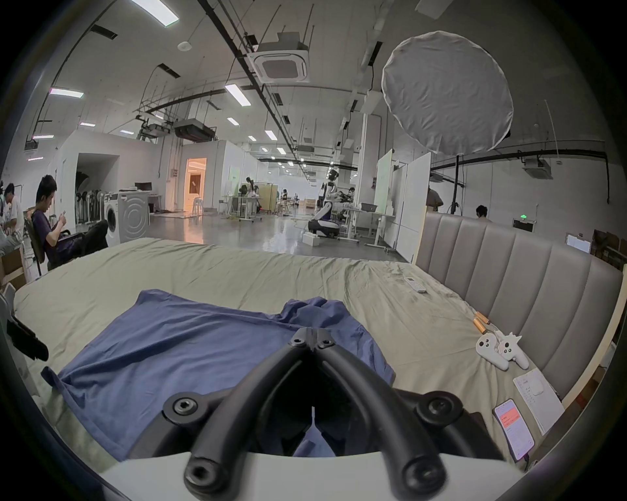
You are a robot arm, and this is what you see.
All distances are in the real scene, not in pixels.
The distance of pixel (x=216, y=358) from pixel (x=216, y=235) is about 375 cm.
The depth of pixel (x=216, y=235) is 353 cm.
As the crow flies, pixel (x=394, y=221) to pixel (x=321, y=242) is 160 cm.
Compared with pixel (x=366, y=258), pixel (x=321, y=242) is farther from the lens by 77 cm.
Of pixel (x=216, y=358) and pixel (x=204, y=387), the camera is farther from pixel (x=216, y=358).
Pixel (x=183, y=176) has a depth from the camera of 600 cm.
